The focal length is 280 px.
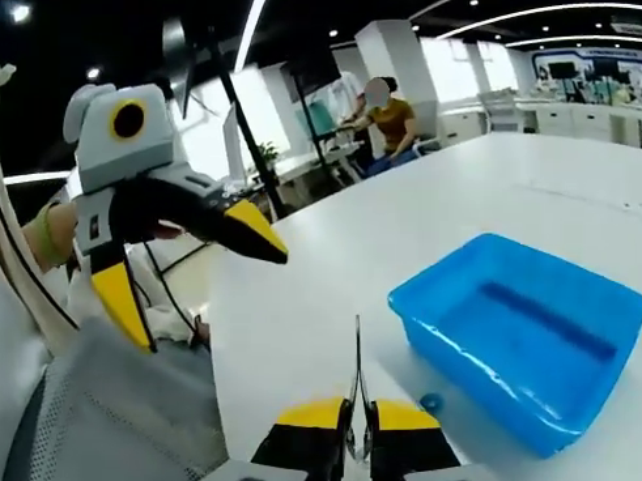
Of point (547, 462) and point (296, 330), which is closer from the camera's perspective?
point (547, 462)

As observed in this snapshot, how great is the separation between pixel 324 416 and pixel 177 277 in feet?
13.292

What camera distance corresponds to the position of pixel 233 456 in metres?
0.168

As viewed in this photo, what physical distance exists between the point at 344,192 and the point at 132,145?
0.641 m

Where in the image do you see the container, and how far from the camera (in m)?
(522, 323), 0.175 m

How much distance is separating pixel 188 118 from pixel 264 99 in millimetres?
1253

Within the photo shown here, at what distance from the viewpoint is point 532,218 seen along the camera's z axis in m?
0.302

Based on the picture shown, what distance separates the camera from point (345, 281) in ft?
1.139

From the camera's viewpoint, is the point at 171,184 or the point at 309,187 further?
the point at 309,187

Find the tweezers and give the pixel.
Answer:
[357,369]

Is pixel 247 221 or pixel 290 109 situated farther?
pixel 290 109

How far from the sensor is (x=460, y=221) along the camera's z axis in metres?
0.372

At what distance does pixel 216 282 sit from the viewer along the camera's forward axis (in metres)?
0.521

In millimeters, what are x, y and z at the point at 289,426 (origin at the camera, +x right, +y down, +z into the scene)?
(-12, 57, 71)

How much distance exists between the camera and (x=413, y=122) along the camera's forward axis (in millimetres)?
1985

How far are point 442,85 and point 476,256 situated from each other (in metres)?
5.435

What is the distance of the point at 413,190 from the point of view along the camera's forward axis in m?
0.571

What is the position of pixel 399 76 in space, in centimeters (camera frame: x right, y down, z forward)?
(104.8, -242.4, 340.5)

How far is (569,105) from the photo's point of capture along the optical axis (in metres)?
1.491
